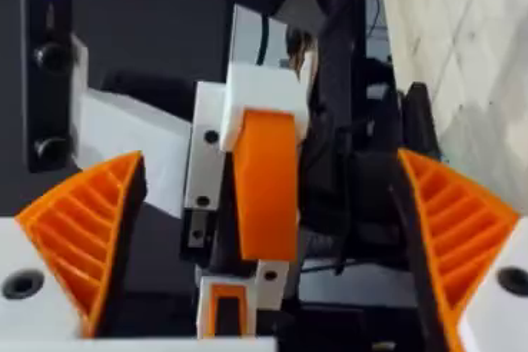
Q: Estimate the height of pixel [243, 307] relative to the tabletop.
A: Roughly 6.2 inches.
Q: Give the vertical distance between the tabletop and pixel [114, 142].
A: Roughly 9.7 inches.
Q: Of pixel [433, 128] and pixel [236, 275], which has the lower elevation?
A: Pixel [433, 128].
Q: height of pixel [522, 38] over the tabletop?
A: Roughly 0.0 inches.
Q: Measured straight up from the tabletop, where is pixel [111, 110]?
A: Roughly 9.8 inches.
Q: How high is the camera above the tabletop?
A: Roughly 7.1 inches.
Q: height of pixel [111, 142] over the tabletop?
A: Roughly 9.8 inches.
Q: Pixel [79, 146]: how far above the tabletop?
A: Roughly 10.7 inches.
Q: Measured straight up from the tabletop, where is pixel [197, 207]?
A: Roughly 7.5 inches.
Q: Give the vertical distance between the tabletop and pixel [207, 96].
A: Roughly 7.4 inches.
